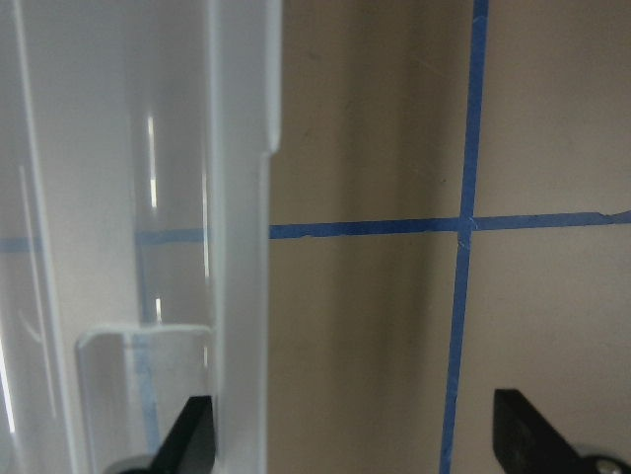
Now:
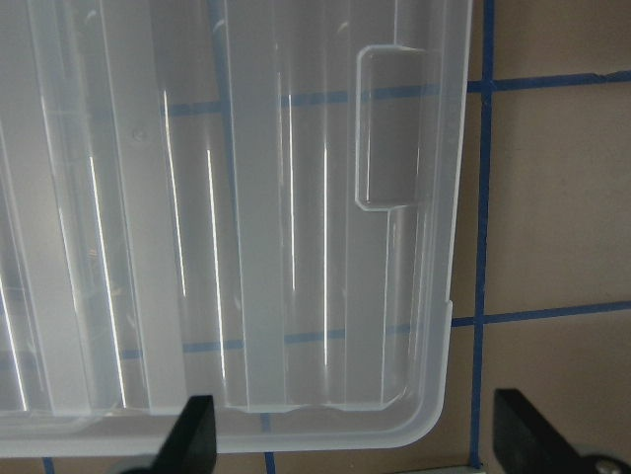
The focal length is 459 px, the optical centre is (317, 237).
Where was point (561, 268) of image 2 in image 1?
hidden
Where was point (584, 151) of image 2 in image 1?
[580, 302]
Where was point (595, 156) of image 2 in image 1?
[592, 307]
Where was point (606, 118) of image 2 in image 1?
[609, 264]
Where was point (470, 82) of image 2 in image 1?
[443, 219]
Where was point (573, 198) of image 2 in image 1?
[563, 355]
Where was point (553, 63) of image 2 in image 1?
[549, 199]
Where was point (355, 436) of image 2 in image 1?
out of view
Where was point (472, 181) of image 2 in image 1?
[442, 334]
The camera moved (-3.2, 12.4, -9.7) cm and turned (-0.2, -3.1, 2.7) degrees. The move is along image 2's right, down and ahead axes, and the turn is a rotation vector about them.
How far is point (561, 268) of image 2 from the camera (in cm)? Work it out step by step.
Same point in image 1: hidden, so can't triangulate
Depth by eye ~ 48.2 cm
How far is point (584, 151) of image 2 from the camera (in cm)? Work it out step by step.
Same point in image 1: (580, 302)
Lens distortion: small
Without the rotation = (580, 302) rotated by (0.2, 3.1, -2.7) degrees = (617, 289)
Shift in y = 289 - 151 = 138 px
Pixels from centre = 289 - 237 = 52 px
Depth = (focal length * move down - pixels from centre * move ahead) / shift = (459 * 12.4 - 52 * (-9.7)) / 138 = (5691.6 - (-504.4)) / 138 = 6196 / 138 = 44.9 cm
